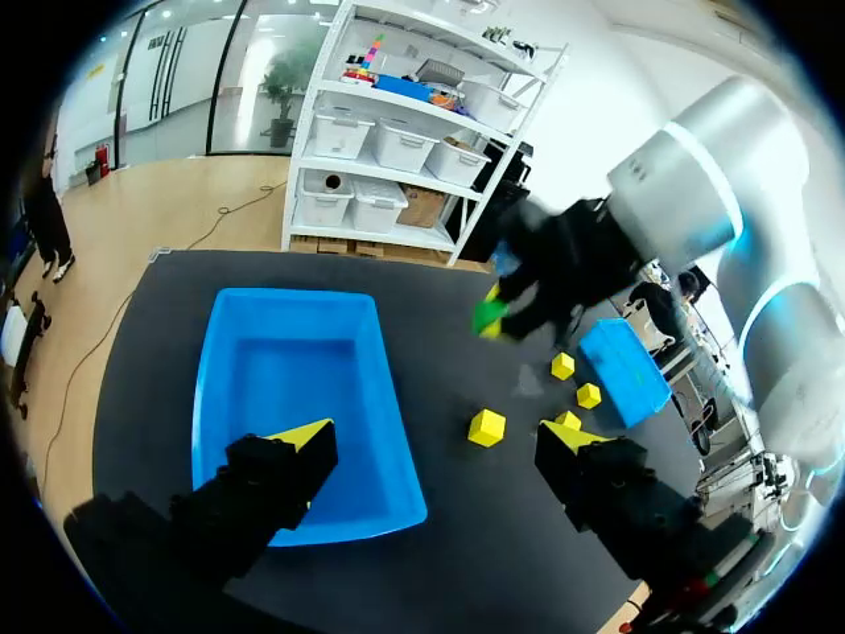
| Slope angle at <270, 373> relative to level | 0 degrees |
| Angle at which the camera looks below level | 42 degrees |
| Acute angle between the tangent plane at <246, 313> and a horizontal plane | 90 degrees |
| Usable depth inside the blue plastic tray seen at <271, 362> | 70 millimeters |
